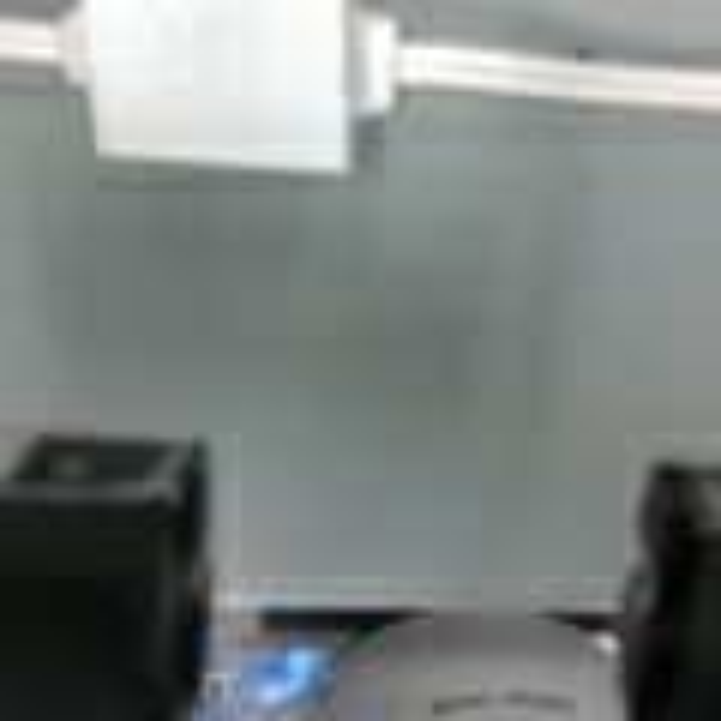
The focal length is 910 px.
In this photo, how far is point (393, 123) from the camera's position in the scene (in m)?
0.173

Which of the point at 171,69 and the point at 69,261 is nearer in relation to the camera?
the point at 171,69

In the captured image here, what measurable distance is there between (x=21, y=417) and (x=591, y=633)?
0.774 ft

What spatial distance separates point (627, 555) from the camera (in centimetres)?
22.1

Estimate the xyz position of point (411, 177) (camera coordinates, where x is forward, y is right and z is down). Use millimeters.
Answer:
(178, 4, -41)

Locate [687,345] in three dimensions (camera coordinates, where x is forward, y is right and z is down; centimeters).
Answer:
(20.1, 6.5, -0.9)

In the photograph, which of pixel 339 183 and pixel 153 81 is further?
pixel 339 183

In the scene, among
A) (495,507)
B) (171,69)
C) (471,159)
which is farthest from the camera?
(495,507)

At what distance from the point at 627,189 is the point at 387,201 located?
0.049m

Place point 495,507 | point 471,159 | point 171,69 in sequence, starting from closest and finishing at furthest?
point 171,69, point 471,159, point 495,507

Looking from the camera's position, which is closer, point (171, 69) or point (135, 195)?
point (171, 69)

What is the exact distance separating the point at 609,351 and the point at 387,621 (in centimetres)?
17.9

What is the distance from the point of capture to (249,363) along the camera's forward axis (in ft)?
0.636

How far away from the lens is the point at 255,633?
345 millimetres

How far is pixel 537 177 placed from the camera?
0.179 m

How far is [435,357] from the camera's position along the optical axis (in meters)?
0.196

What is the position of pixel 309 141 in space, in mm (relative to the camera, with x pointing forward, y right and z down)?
(147, -13, -40)

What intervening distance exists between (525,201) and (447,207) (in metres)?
0.016

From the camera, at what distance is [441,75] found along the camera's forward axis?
15.8 cm

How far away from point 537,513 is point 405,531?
3.1 cm

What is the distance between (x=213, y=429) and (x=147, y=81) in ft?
0.259

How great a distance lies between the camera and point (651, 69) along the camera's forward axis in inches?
6.67

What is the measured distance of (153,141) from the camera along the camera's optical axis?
0.149 meters
